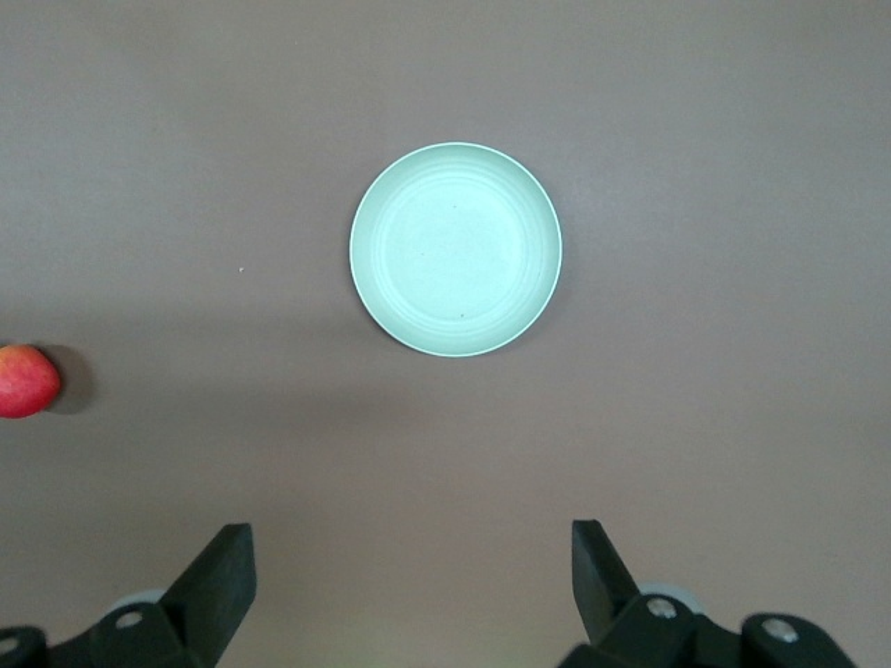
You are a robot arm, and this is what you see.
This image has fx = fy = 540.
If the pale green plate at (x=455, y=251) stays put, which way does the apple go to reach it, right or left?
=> right
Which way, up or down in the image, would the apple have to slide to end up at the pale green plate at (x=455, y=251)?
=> up
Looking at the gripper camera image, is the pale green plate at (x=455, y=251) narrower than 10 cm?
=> no
